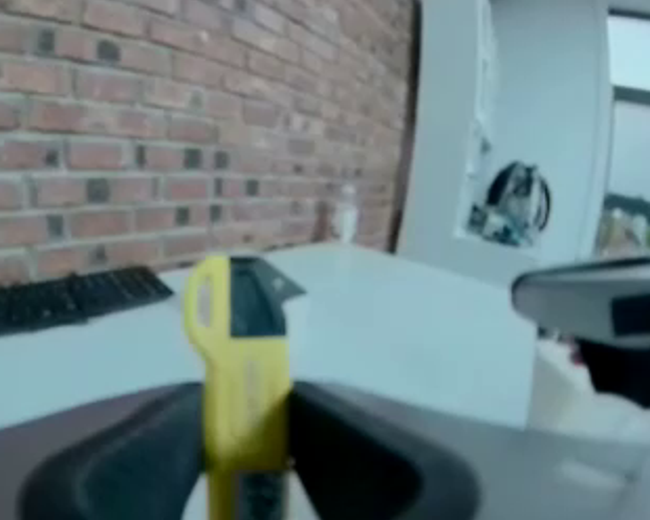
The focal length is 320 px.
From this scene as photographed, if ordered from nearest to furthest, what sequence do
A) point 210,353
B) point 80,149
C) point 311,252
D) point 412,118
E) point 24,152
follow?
point 210,353 → point 24,152 → point 80,149 → point 311,252 → point 412,118

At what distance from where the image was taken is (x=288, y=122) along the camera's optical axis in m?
0.761

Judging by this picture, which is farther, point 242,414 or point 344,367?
point 344,367

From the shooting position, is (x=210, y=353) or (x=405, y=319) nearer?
(x=210, y=353)

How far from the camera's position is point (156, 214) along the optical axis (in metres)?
0.524

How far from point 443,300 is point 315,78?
653mm

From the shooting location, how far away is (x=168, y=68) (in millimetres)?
452

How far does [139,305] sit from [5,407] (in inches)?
9.25

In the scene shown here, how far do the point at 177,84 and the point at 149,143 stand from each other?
0.410 ft

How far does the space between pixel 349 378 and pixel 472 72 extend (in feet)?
4.438

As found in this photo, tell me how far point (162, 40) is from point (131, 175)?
25.3 cm

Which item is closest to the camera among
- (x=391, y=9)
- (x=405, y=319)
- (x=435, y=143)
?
(x=405, y=319)

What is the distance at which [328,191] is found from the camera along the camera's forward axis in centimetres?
100.3

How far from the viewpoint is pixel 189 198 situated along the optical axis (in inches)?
22.76

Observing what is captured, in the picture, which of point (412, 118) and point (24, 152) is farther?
point (412, 118)

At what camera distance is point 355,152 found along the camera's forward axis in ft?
3.574

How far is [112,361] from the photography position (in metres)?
0.298

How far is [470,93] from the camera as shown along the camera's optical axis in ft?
3.986

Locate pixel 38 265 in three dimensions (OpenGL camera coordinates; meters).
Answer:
(-0.437, -0.019, -0.363)

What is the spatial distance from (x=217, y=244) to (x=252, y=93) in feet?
1.161

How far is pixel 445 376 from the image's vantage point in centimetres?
41.6

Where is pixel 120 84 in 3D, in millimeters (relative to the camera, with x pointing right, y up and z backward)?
(-320, 287, -392)

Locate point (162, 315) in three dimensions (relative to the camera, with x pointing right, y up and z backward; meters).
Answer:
(-0.231, -0.086, -0.416)
